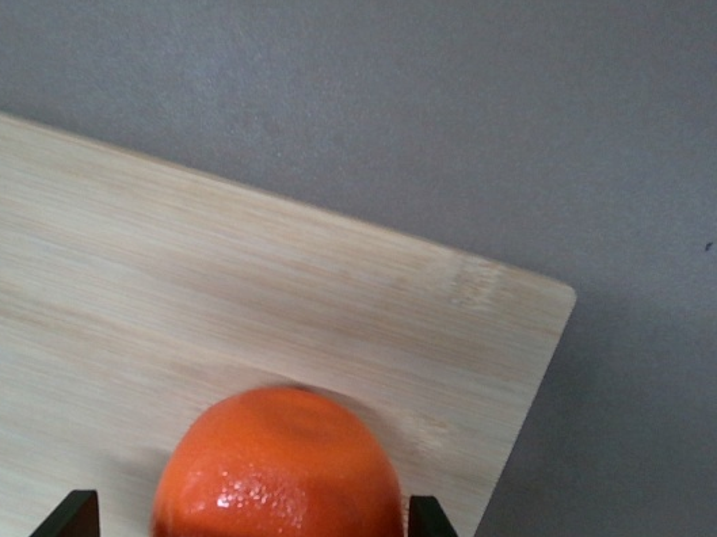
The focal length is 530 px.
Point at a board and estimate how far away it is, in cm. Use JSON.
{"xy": [61, 293], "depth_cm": 18.0}
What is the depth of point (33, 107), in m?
0.180
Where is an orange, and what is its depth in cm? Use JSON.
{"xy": [278, 522], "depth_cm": 13.2}
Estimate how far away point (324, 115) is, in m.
0.171
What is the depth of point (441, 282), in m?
0.166
